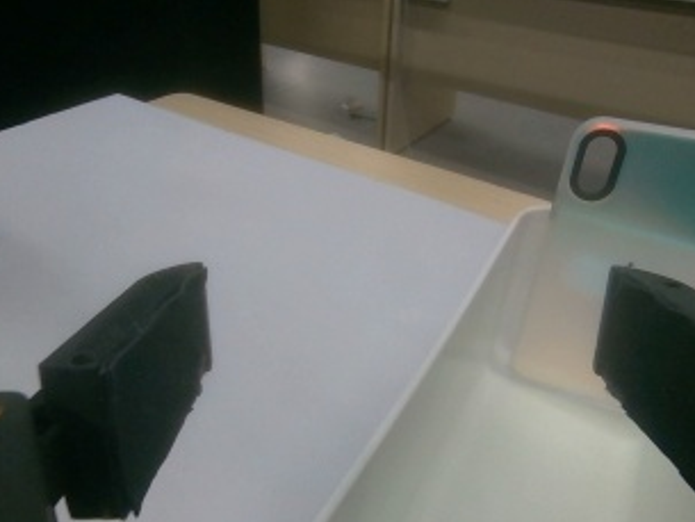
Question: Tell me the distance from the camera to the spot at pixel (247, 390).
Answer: 27.9 cm.

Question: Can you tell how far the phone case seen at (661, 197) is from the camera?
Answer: 21.5 cm.

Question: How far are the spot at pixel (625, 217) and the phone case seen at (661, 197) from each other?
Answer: 1.7 cm.

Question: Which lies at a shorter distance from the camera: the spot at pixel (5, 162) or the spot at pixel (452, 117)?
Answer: The spot at pixel (5, 162).

